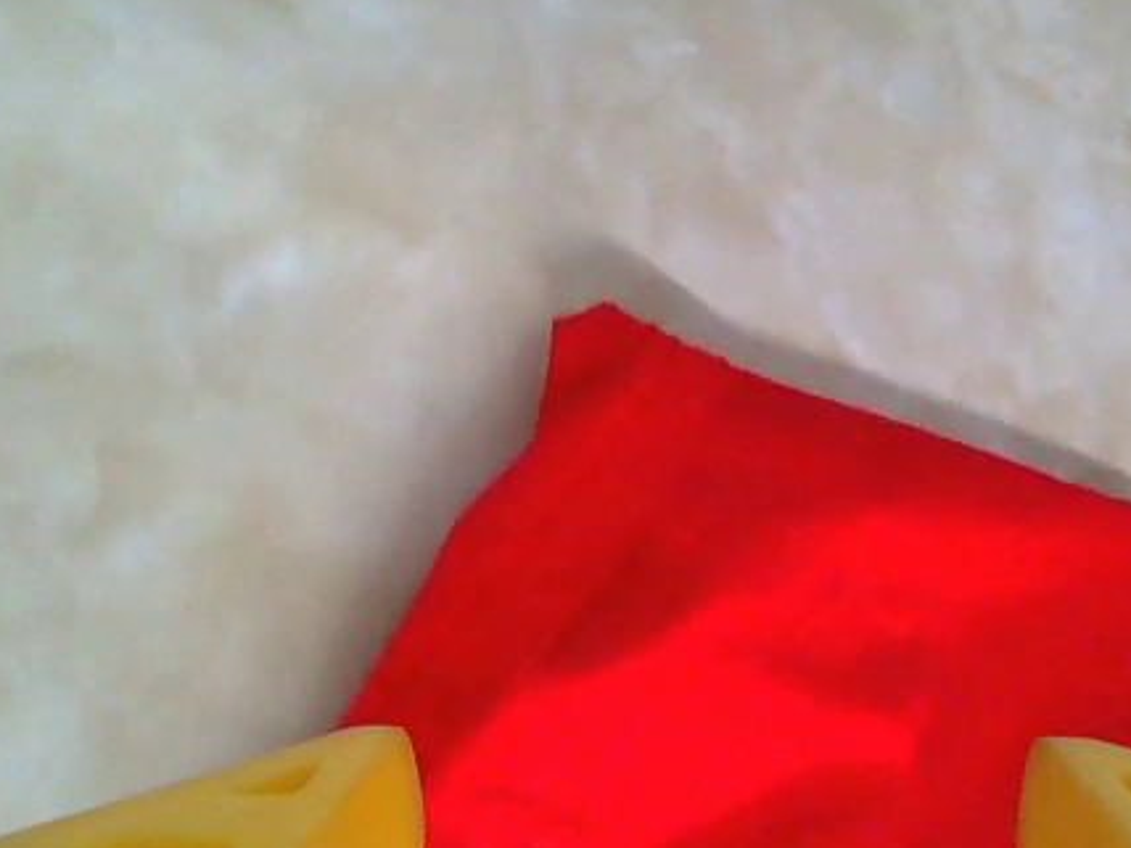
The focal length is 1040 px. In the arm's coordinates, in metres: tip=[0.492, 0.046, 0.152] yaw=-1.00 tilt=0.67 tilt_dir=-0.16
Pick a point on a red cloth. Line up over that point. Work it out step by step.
Red cloth: pixel (725, 674)
Where the gripper would land: (434, 604)
Gap right in the picture ≈ 0.059 m
Gap up in the picture ≈ -0.018 m
Picture right, in the arm's axes = (cos(yaw), sin(yaw)) = (cos(-1.00), sin(-1.00)) = (0.540, -0.841)
Picture up, in the arm's axes = (-sin(yaw), cos(yaw)) = (0.841, 0.540)
Move = gap right × picture right + gap up × picture up = 0.059 × (0.540, -0.841) + (-0.018) × (0.841, 0.540) = (0.017, -0.059) m
Target = tip + move = (0.492, 0.046) + (0.017, -0.059) = (0.509, -0.013) m
Length of the move = √(0.017² + (-0.059)²) = 0.061 m
Lined up already (within 0.02 m)? 0.061 ≥ 0.02, so no
